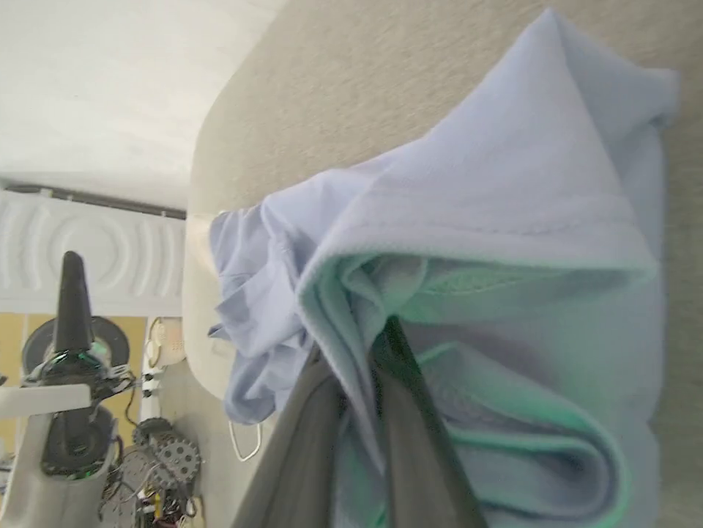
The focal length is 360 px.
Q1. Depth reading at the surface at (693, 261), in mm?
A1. ~111mm.

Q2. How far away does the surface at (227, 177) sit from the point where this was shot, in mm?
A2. ~435mm.

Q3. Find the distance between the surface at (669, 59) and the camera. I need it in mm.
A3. ~117mm.

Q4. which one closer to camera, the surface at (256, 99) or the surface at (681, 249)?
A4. The surface at (681, 249).

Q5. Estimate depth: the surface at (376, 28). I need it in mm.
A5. ~242mm.

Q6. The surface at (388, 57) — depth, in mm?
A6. ~227mm.

